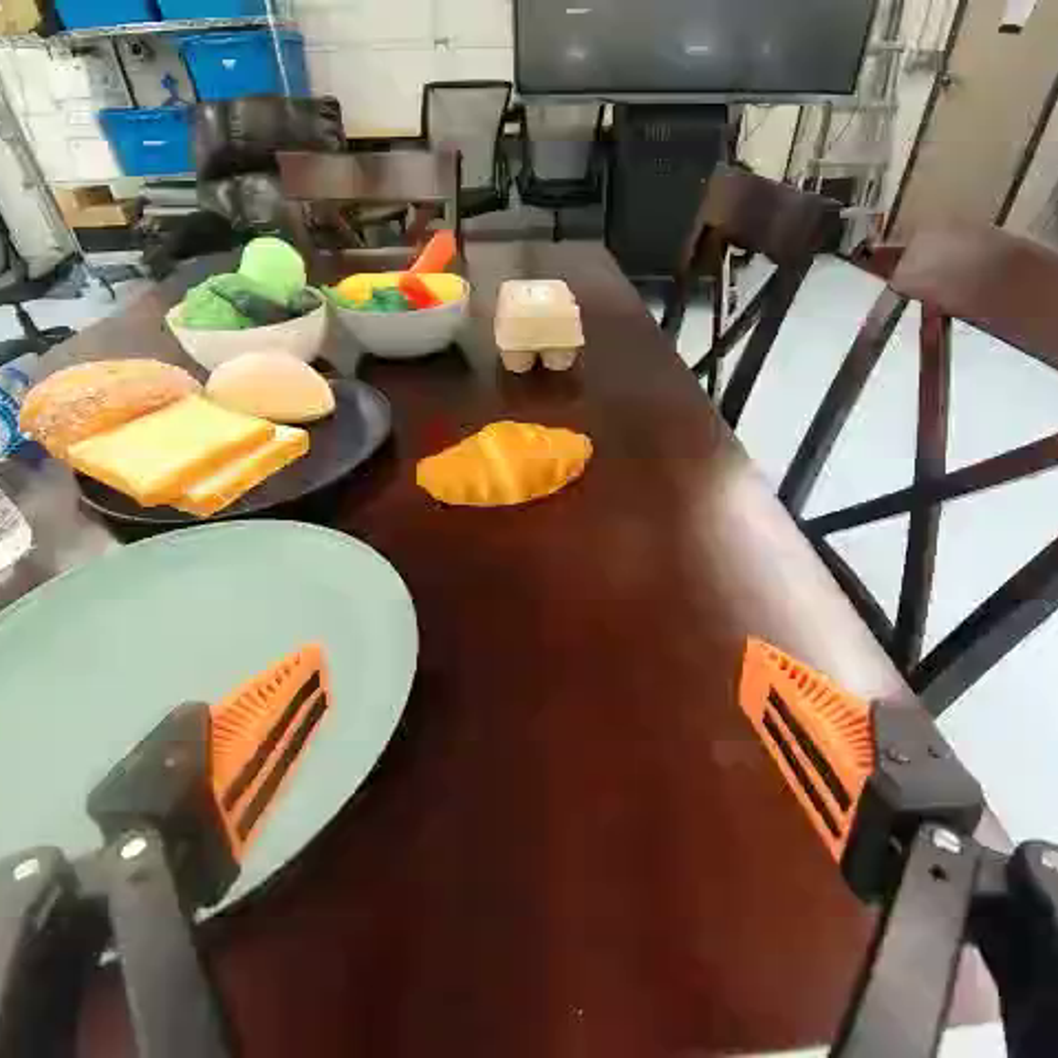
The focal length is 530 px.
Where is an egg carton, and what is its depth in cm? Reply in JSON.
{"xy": [536, 327], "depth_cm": 55.1}
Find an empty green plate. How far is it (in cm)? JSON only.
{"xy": [142, 684], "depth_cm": 27.6}
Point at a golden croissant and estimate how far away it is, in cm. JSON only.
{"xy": [503, 463], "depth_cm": 38.4}
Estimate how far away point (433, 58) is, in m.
2.763
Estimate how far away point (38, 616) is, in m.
0.296
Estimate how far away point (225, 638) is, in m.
0.296
